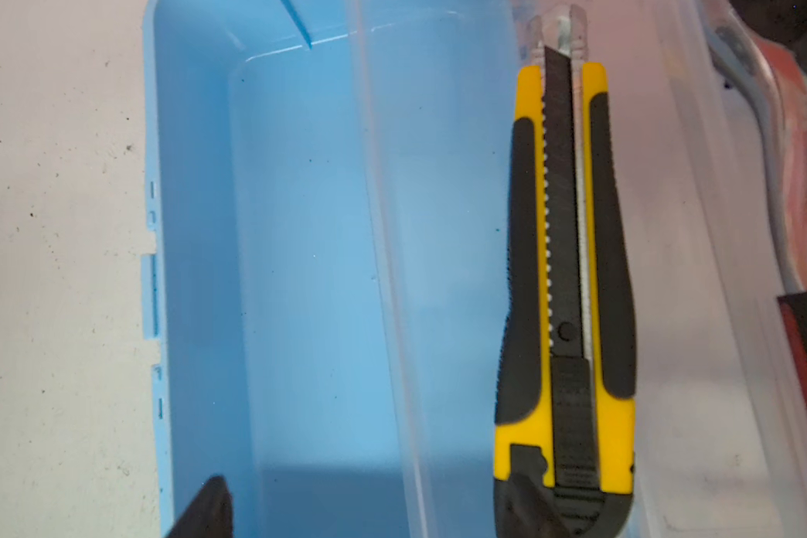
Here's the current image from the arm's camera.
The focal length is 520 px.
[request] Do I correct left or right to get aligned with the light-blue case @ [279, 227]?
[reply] left
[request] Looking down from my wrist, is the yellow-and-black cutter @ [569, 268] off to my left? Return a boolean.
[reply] false
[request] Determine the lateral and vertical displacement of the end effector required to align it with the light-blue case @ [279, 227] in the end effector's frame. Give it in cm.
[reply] left: 3.9, then down: 4.5
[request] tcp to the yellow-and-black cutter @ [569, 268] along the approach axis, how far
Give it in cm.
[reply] 7.1
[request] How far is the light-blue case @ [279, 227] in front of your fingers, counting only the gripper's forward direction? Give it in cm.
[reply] 18.0
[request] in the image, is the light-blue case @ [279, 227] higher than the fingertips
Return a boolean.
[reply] true
